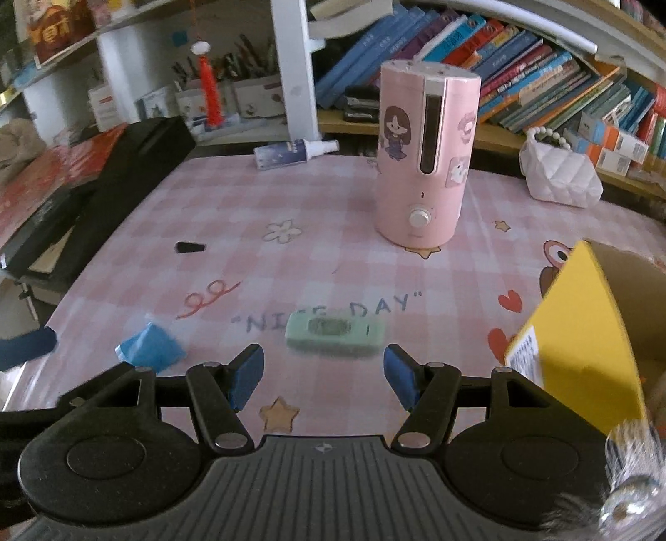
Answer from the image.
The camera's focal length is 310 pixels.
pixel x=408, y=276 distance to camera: 263 mm
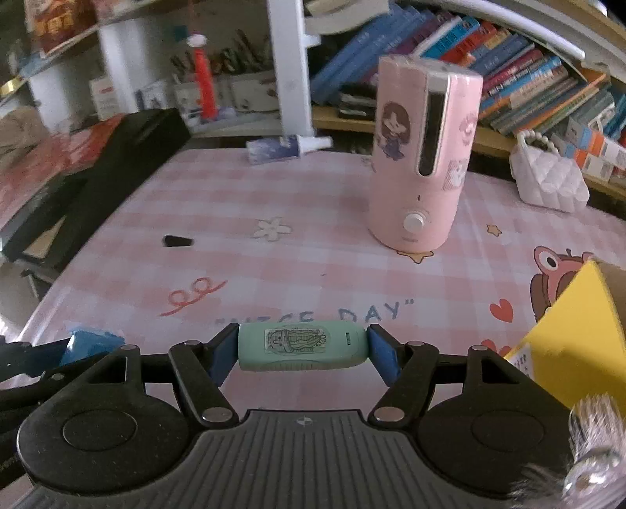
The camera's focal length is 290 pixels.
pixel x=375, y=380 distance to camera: 179 mm
